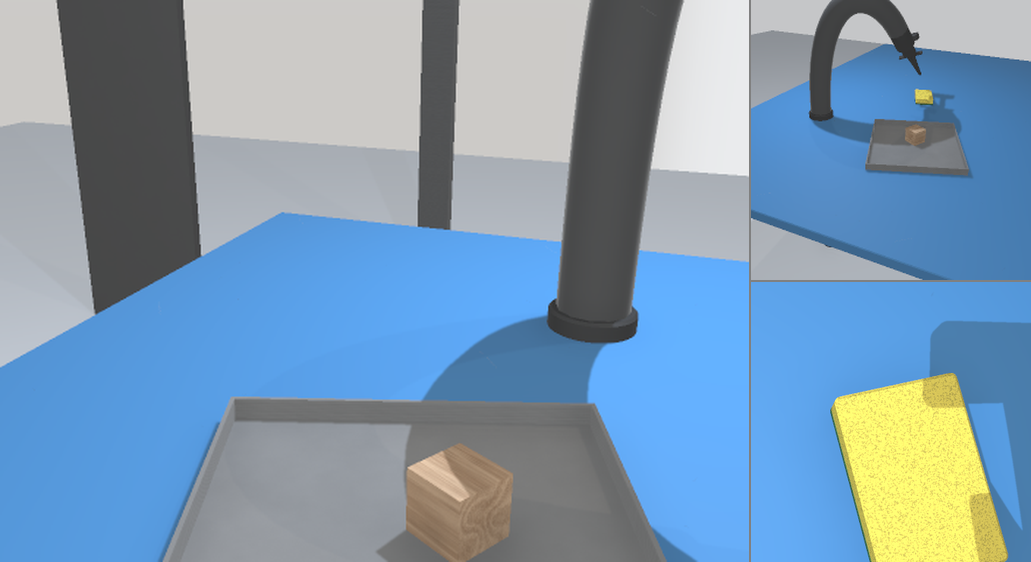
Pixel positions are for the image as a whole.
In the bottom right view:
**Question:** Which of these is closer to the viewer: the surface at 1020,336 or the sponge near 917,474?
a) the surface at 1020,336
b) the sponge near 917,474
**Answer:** b

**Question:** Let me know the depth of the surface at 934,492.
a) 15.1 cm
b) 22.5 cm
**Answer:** b

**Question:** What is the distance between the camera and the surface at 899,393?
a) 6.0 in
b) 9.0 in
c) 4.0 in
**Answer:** b

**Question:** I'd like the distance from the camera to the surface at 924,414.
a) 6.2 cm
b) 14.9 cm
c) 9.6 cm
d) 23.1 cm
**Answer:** d

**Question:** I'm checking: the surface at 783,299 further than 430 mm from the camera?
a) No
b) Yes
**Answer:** a

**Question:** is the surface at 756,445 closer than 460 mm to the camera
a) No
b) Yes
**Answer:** b

